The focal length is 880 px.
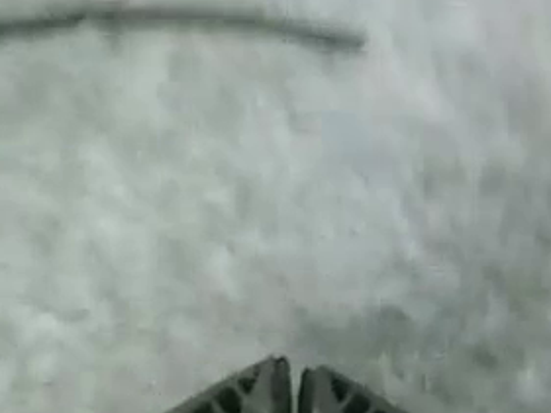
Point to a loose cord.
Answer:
[177, 16]

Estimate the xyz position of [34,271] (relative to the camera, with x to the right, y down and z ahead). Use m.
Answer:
(-0.042, 0.012, 0.162)

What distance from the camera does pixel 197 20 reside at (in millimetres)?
182

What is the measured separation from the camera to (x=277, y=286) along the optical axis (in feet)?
0.546

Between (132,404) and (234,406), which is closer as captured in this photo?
(234,406)

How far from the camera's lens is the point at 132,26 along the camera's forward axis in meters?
0.180

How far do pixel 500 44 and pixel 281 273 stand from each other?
0.237ft

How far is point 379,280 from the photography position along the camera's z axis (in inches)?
6.68

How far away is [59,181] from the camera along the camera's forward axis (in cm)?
16.8

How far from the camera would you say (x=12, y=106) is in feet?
0.563

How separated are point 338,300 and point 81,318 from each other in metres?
0.046

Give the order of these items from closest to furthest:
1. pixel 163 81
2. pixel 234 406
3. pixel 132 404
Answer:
pixel 234 406, pixel 132 404, pixel 163 81

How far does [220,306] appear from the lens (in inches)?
6.46

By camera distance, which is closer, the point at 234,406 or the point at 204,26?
the point at 234,406

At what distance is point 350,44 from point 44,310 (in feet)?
0.265

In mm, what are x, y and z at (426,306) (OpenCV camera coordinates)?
(29, 19, 169)

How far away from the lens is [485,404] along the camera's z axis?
164 millimetres
